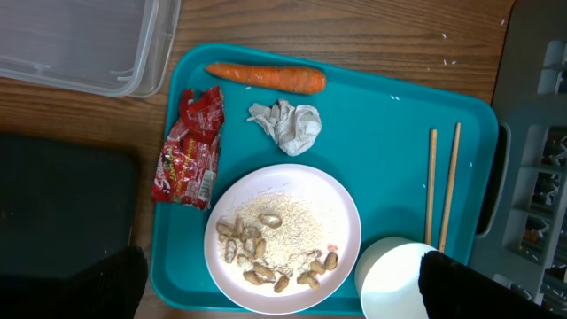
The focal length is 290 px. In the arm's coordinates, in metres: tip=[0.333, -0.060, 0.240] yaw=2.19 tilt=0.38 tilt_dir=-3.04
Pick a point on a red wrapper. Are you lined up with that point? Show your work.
Red wrapper: at (189, 159)
Going straight down, the gripper lands at: (241, 162)
Offset right in the image ≈ -0.055 m
Offset up in the image ≈ 0.007 m
Image right, in the arm's axes = (cos(yaw), sin(yaw)) = (cos(2.19), sin(2.19)) = (-0.580, 0.814)
Image up, in the arm's axes = (-sin(yaw), cos(yaw)) = (-0.814, -0.580)
Move = offset right × image right + offset up × image up = -0.055 × (-0.580, 0.814) + 0.007 × (-0.814, -0.580) = (0.026, -0.049) m
New position = tip + move = (0.333, -0.060) + (0.026, -0.049) = (0.359, -0.109) m
Distance to move = √(0.026² + (-0.049)²) = 0.055 m
Lined up (within 0.02 m)? 0.055 ≥ 0.02, so no
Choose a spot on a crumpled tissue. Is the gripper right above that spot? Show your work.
Crumpled tissue: at (285, 126)
Going straight down, the gripper lands at: (241, 162)
Offset right in the image ≈ 0.045 m
Offset up in the image ≈ 0.043 m
Image right, in the arm's axes = (cos(yaw), sin(yaw)) = (cos(2.19), sin(2.19)) = (-0.580, 0.814)
Image up, in the arm's axes = (-sin(yaw), cos(yaw)) = (-0.814, -0.580)
Move = offset right × image right + offset up × image up = 0.045 × (-0.580, 0.814) + 0.043 × (-0.814, -0.580) = (-0.061, 0.012) m
New position = tip + move = (0.333, -0.060) + (-0.061, 0.012) = (0.272, -0.048) m
Distance to move = √((-0.061)² + 0.012²) = 0.062 m
Lined up (within 0.02 m)? 0.062 ≥ 0.02, so no
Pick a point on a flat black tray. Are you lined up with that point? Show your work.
Flat black tray: at (61, 204)
Going straight down, the gripper lands at: (241, 162)
Offset right in the image ≈ -0.186 m
Offset up in the image ≈ -0.041 m
Image right, in the arm's axes = (cos(yaw), sin(yaw)) = (cos(2.19), sin(2.19)) = (-0.580, 0.814)
Image up, in the arm's axes = (-sin(yaw), cos(yaw)) = (-0.814, -0.580)
Move = offset right × image right + offset up × image up = -0.186 × (-0.580, 0.814) + (-0.041) × (-0.814, -0.580) = (0.141, -0.128) m
New position = tip + move = (0.333, -0.060) + (0.141, -0.128) = (0.474, -0.188) m
Distance to move = √(0.141² + (-0.128)²) = 0.190 m
Lined up (within 0.02 m)? 0.190 ≥ 0.02, so no
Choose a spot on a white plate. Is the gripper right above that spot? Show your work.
White plate: at (283, 238)
Going straight down, the gripper lands at: (241, 162)
Offset right in the image ≈ 0.048 m
Offset up in the image ≈ -0.088 m
Image right, in the arm's axes = (cos(yaw), sin(yaw)) = (cos(2.19), sin(2.19)) = (-0.580, 0.814)
Image up, in the arm's axes = (-sin(yaw), cos(yaw)) = (-0.814, -0.580)
Move = offset right × image right + offset up × image up = 0.048 × (-0.580, 0.814) + (-0.088) × (-0.814, -0.580) = (0.044, 0.090) m
New position = tip + move = (0.333, -0.060) + (0.044, 0.090) = (0.377, 0.030) m
Distance to move = √(0.044² + 0.090²) = 0.100 m
Lined up (within 0.02 m)? 0.100 ≥ 0.02, so no
